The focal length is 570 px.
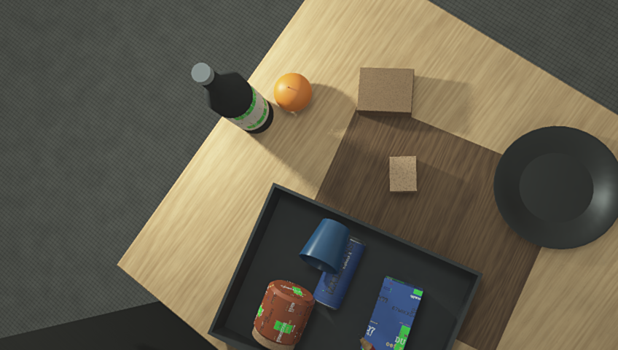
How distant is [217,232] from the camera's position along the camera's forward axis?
114.1cm

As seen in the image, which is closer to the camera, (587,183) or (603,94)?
(587,183)

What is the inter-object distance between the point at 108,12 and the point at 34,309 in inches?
44.91

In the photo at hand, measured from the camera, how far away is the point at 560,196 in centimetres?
102.9

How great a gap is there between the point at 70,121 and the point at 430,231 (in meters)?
1.599

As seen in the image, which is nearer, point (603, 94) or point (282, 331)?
point (282, 331)

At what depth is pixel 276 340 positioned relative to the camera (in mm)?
997

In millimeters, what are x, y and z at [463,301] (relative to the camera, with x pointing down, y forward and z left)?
(224, 1016, -274)

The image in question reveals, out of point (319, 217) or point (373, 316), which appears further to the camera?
point (319, 217)

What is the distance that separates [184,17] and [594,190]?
1.589 m

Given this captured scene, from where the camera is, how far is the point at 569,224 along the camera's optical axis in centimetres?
101.8

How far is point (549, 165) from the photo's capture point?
103.8 cm

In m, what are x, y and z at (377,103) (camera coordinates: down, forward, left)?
(-0.133, 1.067, -0.128)

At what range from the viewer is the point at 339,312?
1.077 m

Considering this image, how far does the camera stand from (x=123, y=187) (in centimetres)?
209.3

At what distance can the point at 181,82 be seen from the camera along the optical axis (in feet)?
6.885

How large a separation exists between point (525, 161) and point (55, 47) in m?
1.859

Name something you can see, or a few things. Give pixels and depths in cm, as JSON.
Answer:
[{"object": "box", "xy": [385, 92], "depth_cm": 106.6}, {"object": "plate", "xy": [557, 187], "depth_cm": 103.1}, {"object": "cup", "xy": [326, 246], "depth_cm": 98.0}, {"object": "jar", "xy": [283, 315], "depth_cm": 99.1}]
